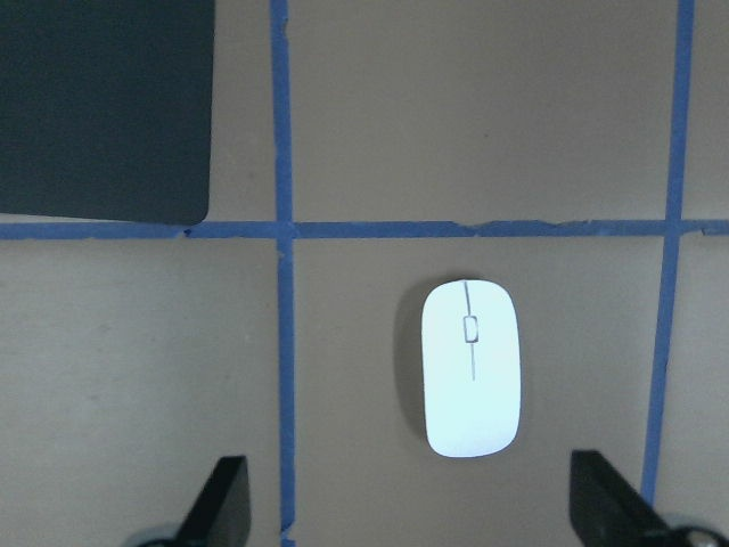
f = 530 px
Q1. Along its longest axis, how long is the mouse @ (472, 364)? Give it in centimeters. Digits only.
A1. 11.1

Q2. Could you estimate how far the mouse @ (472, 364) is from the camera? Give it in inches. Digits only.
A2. 12.2

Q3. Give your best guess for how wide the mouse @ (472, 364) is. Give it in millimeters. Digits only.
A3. 57

